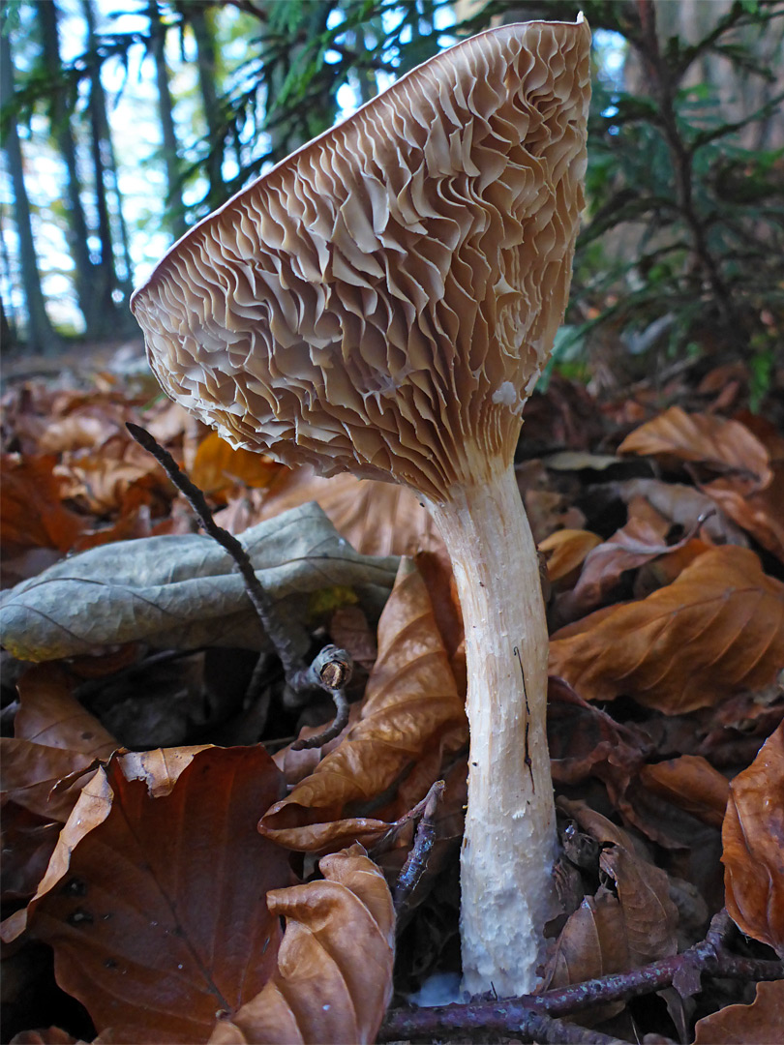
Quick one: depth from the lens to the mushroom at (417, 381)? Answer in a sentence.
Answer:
It's roughly 10.2 centimetres from the lens.
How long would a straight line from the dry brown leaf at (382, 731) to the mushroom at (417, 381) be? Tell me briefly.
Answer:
roughly 5.3 centimetres
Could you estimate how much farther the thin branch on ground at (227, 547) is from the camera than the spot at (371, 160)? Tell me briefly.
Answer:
4.1 centimetres.
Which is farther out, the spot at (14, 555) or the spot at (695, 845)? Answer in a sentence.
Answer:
The spot at (14, 555) is deeper.
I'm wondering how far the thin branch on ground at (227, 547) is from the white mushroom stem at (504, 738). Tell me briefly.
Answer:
Estimated: 4.9 centimetres.
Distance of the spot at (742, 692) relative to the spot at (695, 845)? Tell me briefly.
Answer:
Around 2.7 centimetres.
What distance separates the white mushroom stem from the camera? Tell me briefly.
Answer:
Roughly 11.4 centimetres.
